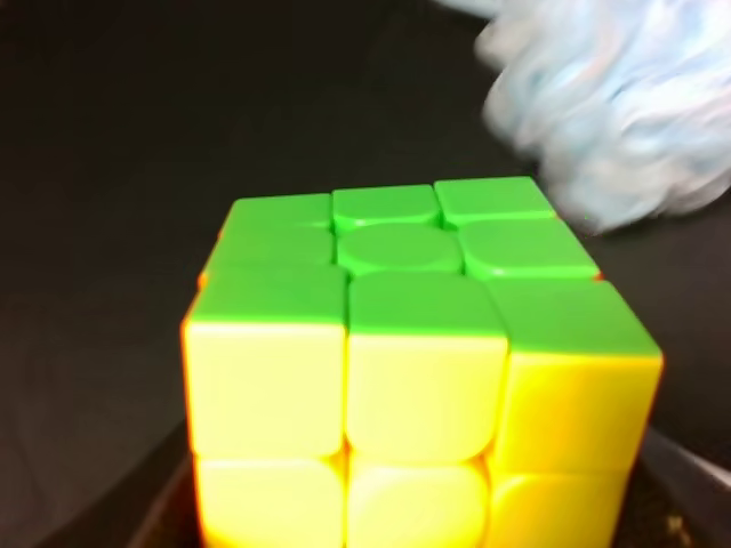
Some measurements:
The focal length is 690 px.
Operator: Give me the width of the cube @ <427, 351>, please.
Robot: About 1.7 centimeters
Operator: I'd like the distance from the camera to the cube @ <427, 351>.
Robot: About 7.4 centimeters
